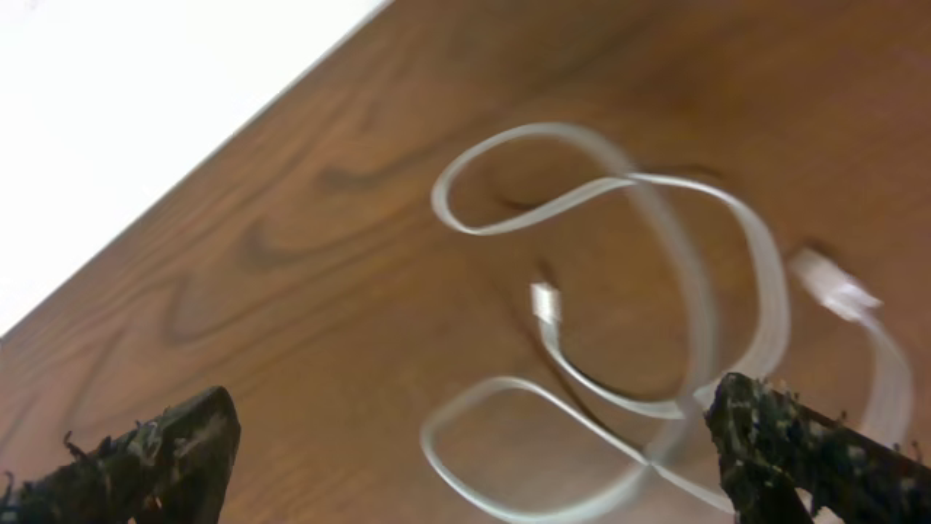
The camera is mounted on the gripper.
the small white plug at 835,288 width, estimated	1.7 cm
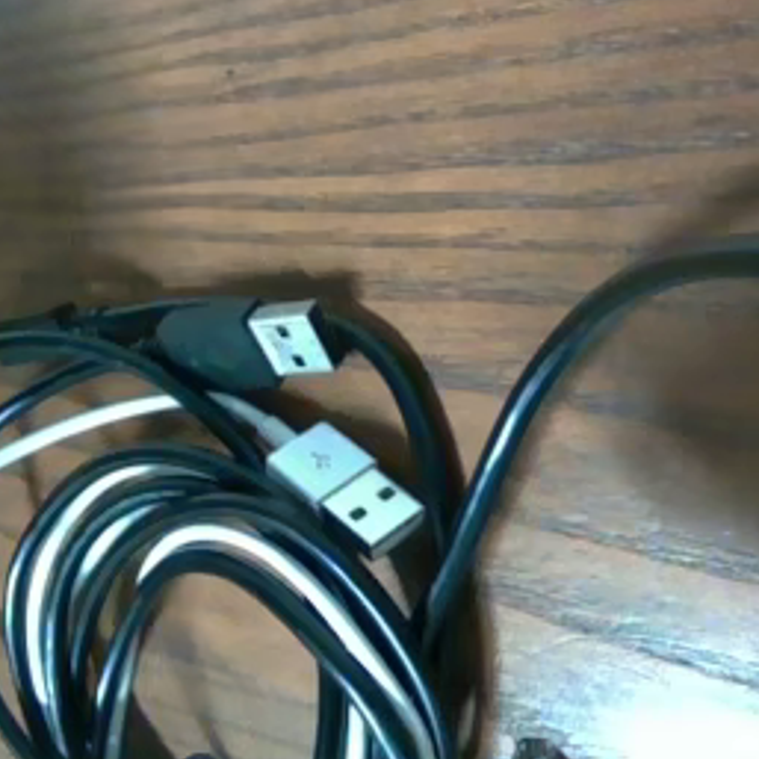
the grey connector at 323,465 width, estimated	1.2 cm
